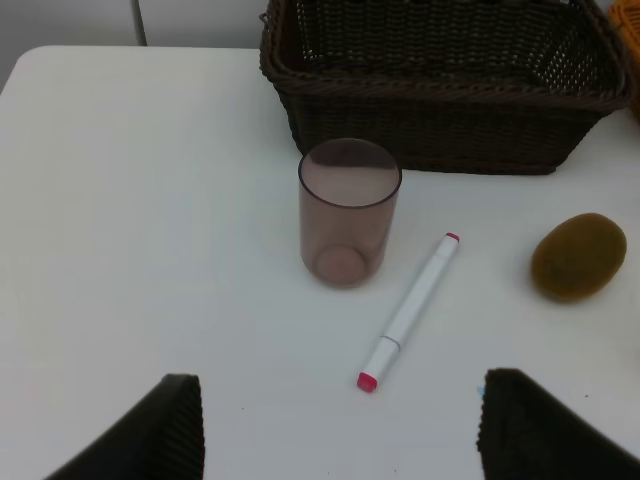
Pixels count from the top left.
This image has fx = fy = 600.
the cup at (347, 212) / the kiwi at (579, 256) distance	0.189 m
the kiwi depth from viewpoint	0.459 m
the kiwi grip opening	0.076 m
